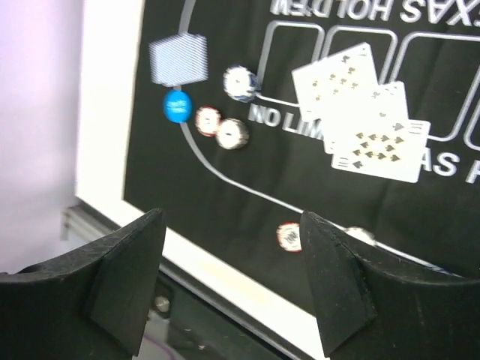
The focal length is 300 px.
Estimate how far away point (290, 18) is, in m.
0.35
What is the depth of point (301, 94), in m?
0.36
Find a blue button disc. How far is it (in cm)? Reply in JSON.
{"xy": [177, 105], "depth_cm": 46.8}
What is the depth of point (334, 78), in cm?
33.2
